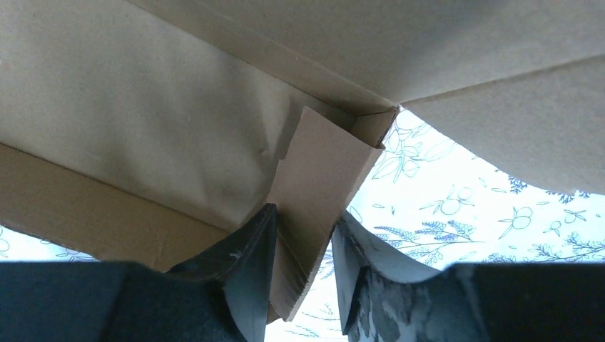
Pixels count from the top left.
Question: How much farther than the paper box at (324, 164) is pixel (541, 260) from the camera?
A. 12.5cm B. 6.6cm C. 1.9cm D. 3.5cm
Answer: B.

Question: What's the depth of pixel (338, 266) in this frame?
A. 11.5cm B. 5.7cm
Answer: A.

Question: pixel (220, 278) further than 3cm from cam
A. No B. Yes
Answer: B.

Question: Tell which is farther away: pixel (255, 134) or pixel (435, 228).
A. pixel (435, 228) B. pixel (255, 134)
Answer: A.

Question: Give me the range from the camera to pixel (518, 201).
A. 26.4cm B. 18.0cm
Answer: B.

Question: Pixel (220, 278) and the paper box at (324, 164): distance?
A. 16.0cm B. 7.9cm C. 1.9cm D. 3.9cm
Answer: B.

Question: Find the depth of pixel (452, 144).
A. 16.5cm B. 28.3cm C. 48.4cm
Answer: A.

